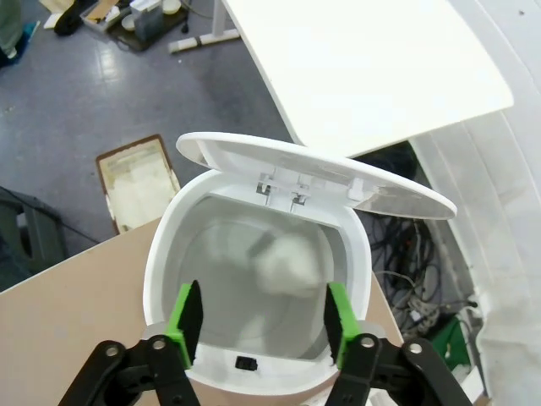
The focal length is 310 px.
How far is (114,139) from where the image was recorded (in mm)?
1158

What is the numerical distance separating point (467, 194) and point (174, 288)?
140.5 cm

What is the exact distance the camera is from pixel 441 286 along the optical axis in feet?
4.315

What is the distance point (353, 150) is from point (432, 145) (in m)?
1.166

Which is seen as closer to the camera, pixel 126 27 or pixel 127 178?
pixel 127 178

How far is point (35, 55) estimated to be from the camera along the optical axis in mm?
1139

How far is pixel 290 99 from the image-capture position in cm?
36.8

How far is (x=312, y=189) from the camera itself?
16.4 centimetres

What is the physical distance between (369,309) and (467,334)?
4.332 ft

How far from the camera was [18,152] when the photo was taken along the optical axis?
1030 mm

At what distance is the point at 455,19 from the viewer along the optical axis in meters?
0.547

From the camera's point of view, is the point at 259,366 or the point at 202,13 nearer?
the point at 259,366

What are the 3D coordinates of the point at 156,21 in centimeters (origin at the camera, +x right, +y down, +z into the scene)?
(-56.9, -94.8, 125.4)

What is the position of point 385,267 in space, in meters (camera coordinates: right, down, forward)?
(0.502, 0.247, 1.272)

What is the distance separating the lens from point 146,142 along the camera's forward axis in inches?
38.89

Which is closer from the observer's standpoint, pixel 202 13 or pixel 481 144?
pixel 481 144

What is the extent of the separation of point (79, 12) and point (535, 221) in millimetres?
2425
